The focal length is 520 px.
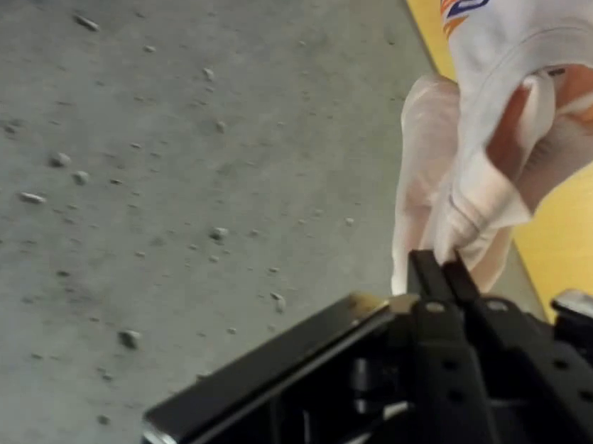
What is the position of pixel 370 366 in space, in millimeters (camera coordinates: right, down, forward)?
(17, 33, 118)

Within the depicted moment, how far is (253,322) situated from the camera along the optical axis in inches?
17.58

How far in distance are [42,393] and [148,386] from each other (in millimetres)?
68

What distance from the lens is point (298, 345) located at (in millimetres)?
110

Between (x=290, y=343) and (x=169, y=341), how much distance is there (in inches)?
12.06

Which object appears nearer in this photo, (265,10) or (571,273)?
(265,10)

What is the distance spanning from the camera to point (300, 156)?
50.4cm

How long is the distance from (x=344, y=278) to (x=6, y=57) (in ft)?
1.08

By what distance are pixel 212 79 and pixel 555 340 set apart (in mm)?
396

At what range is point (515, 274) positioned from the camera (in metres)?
0.77

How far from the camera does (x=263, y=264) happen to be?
1.513 ft

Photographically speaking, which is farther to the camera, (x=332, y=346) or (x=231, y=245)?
(x=231, y=245)

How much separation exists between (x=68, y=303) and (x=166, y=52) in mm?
204

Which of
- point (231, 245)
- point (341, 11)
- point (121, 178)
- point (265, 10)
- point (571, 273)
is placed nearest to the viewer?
point (121, 178)

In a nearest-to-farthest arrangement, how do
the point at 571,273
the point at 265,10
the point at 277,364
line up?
the point at 277,364 → the point at 265,10 → the point at 571,273

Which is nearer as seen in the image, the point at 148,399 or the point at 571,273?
the point at 148,399

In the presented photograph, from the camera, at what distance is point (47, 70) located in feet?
1.20

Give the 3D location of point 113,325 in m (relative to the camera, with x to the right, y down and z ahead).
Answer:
(-0.125, 0.071, 0.372)

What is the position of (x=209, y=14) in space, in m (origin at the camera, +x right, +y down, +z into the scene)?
(-0.072, -0.176, 0.456)

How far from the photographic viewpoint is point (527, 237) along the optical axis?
2.477ft

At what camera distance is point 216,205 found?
1.437 ft

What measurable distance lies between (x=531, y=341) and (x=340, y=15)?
20.63 inches

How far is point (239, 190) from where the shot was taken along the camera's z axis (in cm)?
45.4
